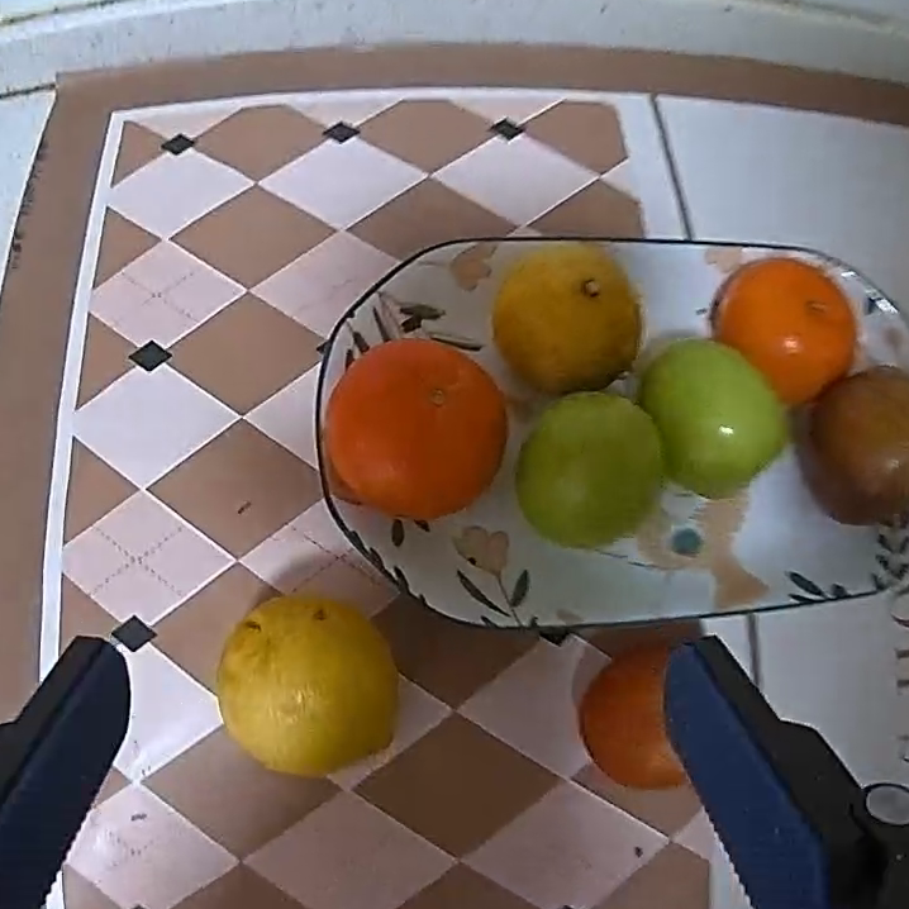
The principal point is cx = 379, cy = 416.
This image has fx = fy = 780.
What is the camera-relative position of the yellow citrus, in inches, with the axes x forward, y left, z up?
8.9, 1.0, -3.0
